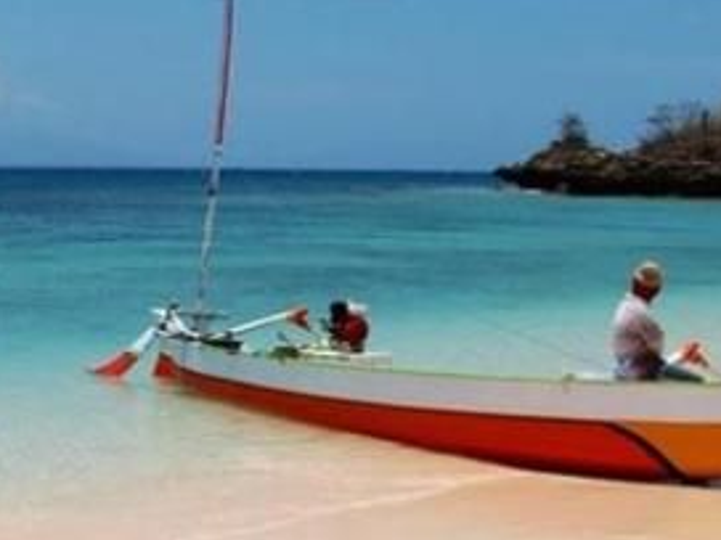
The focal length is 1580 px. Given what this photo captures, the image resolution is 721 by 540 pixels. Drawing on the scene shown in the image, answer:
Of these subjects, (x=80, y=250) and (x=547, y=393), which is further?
(x=80, y=250)

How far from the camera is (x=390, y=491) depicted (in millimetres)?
10586

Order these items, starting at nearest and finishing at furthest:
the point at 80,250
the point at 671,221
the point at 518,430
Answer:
1. the point at 518,430
2. the point at 80,250
3. the point at 671,221

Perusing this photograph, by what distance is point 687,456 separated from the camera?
35.1 feet

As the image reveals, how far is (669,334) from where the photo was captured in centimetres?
2104

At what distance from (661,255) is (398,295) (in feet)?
48.9

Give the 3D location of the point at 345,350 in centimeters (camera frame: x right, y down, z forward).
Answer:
(-13, 71, 1382)

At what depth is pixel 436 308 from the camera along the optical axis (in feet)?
79.6

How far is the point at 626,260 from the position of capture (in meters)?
37.7

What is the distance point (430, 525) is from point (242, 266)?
25874 millimetres

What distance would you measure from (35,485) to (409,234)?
128 feet

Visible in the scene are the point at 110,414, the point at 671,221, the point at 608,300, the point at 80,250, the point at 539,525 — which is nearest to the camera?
the point at 539,525

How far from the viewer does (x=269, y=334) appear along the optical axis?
71.1ft

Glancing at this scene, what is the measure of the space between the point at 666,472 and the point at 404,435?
2173 millimetres

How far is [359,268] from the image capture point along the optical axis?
3371 cm

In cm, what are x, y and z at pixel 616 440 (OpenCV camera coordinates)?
(172, 116, 1088)

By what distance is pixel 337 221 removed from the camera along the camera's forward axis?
5940 centimetres

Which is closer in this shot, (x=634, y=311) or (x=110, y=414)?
(x=634, y=311)

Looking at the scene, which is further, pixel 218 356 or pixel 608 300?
pixel 608 300

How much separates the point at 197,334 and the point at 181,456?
146 inches

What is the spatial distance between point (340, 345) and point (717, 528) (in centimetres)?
513

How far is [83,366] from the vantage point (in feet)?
54.3

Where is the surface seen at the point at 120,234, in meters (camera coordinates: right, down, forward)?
(-7.04, -1.06, 45.98)
